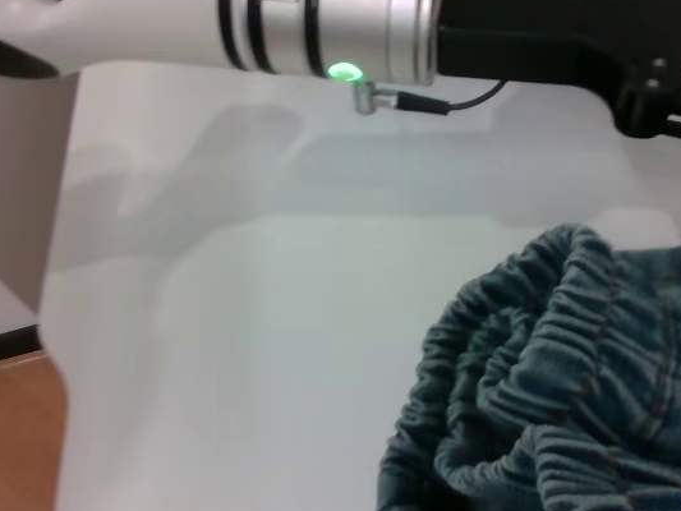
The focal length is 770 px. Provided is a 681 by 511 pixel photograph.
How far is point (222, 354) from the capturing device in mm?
366

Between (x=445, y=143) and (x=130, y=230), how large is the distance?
0.587ft

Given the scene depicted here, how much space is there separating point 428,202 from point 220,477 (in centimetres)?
16.5

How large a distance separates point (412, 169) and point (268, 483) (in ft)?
0.579

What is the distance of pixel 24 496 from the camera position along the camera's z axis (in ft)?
4.072

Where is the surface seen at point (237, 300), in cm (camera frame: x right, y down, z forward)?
(-5.1, 2.2, 38.3)

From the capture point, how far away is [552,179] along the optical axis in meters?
0.376

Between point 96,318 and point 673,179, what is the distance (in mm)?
291

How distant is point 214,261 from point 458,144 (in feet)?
0.463

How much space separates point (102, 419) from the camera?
36.3 centimetres

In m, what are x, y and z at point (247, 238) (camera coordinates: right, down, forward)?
(-0.049, -0.009, 0.407)

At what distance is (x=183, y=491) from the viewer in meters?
0.329

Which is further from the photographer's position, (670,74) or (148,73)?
(148,73)

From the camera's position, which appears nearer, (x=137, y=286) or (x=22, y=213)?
(x=137, y=286)

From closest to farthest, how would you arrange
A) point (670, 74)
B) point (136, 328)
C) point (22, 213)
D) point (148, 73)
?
point (670, 74) < point (136, 328) < point (148, 73) < point (22, 213)

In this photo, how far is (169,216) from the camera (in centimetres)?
43.3

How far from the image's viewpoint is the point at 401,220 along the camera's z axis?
0.386 metres

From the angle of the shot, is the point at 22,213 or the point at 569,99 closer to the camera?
the point at 569,99

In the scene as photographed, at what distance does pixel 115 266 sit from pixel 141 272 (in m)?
0.018

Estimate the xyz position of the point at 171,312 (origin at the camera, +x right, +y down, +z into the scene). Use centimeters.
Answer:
(-8.4, 2.9, 39.1)

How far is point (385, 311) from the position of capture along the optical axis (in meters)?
0.355

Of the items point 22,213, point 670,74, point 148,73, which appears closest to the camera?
point 670,74

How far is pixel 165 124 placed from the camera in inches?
19.02
